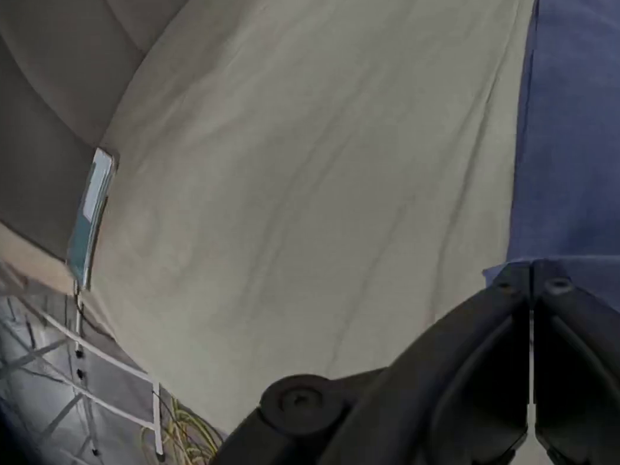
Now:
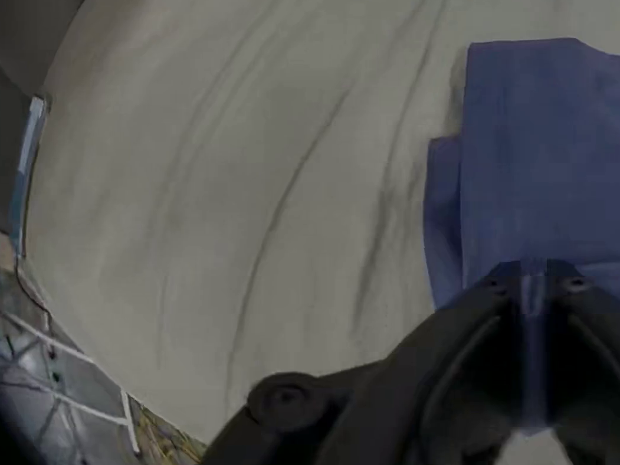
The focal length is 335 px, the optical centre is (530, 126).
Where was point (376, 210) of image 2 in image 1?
[428, 302]
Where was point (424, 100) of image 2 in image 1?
[463, 219]
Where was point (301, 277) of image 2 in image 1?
[371, 345]
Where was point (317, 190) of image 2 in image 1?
[383, 285]
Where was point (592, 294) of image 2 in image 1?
on the gripper
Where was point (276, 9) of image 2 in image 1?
[338, 124]
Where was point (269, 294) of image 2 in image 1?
[345, 355]
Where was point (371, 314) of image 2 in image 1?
hidden
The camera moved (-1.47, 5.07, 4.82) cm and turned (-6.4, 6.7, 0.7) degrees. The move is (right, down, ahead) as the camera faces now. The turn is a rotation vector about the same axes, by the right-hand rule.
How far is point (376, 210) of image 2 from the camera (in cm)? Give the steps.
Match in image 1: (428, 302)
Lens distortion: too large to triangulate
Estimated depth: about 13.4 cm
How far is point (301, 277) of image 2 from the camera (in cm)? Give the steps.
Match in image 1: (371, 345)
Lens distortion: too large to triangulate
Estimated depth: about 11.4 cm
